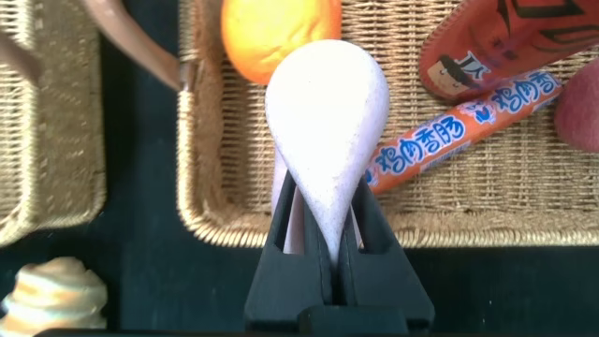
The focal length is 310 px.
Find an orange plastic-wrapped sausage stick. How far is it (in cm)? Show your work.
Location: (479, 117)
Edge pixels: (451, 110), (469, 144)
Size in pixels = √((469 - 451)² + (144 - 110)²) = 38 px
Real size ≈ 2.7 cm
Depth = focal length · real size / size in pixels = 310 · 2.7 / 38 = 22.0 cm
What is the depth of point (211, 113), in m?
0.202
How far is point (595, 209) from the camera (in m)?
0.234
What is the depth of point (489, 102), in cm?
20.4
